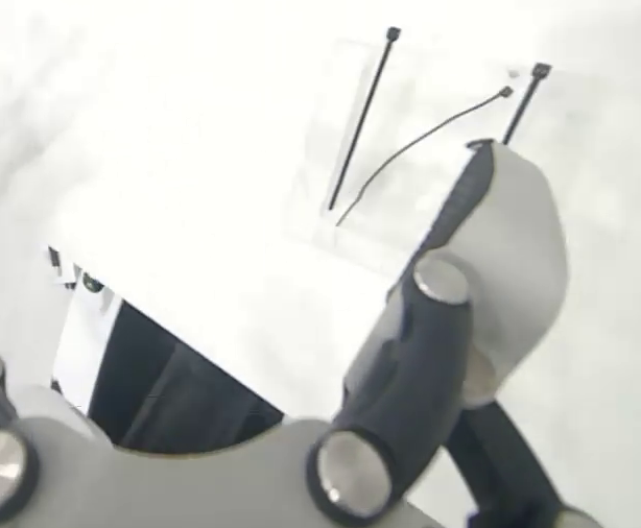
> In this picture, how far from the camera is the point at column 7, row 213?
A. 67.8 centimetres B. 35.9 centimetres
B
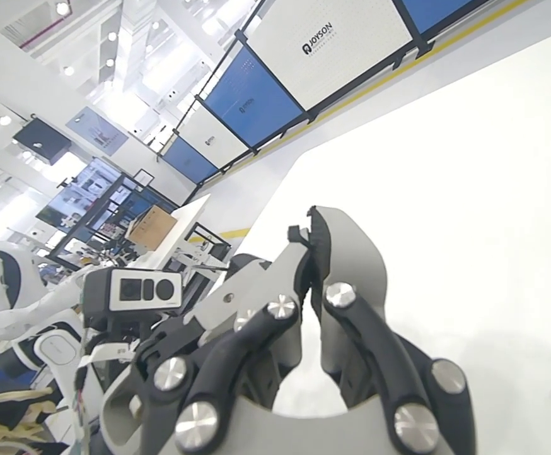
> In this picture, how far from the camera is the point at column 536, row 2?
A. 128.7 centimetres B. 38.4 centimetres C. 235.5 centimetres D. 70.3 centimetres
A
